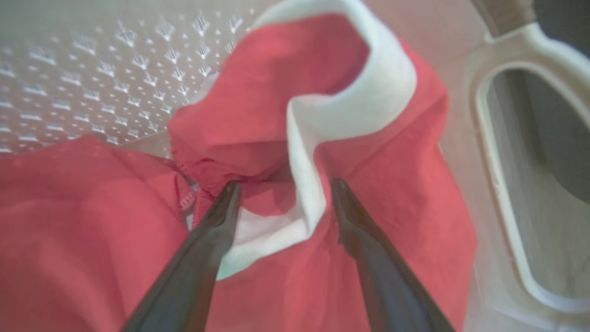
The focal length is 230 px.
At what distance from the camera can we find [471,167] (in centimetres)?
31.1

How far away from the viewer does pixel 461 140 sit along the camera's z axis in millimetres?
305

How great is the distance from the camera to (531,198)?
365 mm

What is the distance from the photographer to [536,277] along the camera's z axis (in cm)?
36.6

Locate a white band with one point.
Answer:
(302, 161)

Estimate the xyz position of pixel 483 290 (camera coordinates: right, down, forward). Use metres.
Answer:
(0.278, 0.190, 0.311)

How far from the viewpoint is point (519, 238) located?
1.147ft

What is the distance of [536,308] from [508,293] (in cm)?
10.9

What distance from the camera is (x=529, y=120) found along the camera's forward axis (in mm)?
284

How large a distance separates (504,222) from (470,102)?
195mm

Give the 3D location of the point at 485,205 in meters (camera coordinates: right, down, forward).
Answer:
(0.284, 0.067, 0.320)

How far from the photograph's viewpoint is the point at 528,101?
277 mm

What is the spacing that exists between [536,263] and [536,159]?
0.212 metres

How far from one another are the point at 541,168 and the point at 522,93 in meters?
0.113

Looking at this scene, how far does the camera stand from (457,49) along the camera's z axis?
30.7cm
